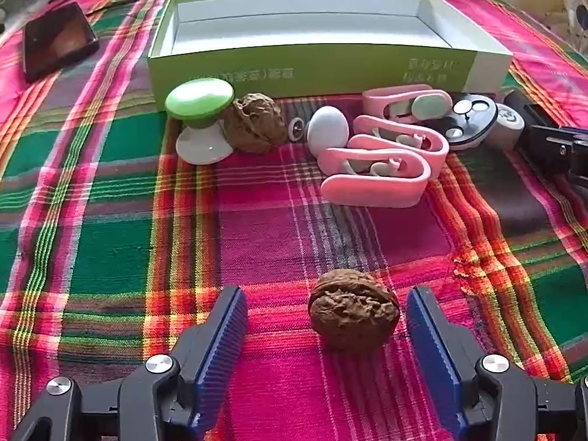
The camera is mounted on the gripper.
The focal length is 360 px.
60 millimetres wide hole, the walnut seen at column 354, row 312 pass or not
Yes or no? Yes
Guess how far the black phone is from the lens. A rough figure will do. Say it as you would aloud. Two hundred forty-one millimetres
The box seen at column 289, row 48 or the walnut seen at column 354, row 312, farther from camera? The box
